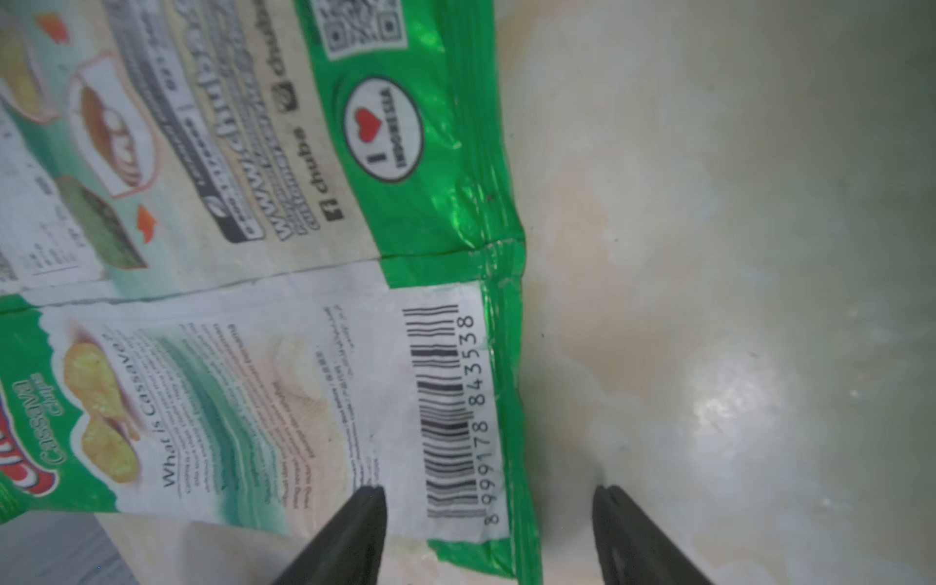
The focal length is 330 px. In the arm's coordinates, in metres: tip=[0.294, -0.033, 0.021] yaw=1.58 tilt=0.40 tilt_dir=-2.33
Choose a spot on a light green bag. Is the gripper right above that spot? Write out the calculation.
Light green bag: pixel (283, 355)
Where the gripper would land: (484, 477)
Offset right in the picture ≈ -0.069 m
Offset up in the picture ≈ 0.032 m
Picture right, in the arm's axes = (cos(yaw), sin(yaw)) = (cos(1.58), sin(1.58)) = (-0.009, 1.000)
Picture up, in the arm's axes = (-sin(yaw), cos(yaw)) = (-1.000, -0.009)
Move = offset right × picture right + offset up × picture up = -0.069 × (-0.009, 1.000) + 0.032 × (-1.000, -0.009) = (-0.031, -0.069) m
New position = tip + move = (0.294, -0.033) + (-0.031, -0.069) = (0.263, -0.102) m
Length of the move = √((-0.031)² + (-0.069)²) = 0.076 m
Lined up (within 0.02 m)? 0.076 ≥ 0.02, so no
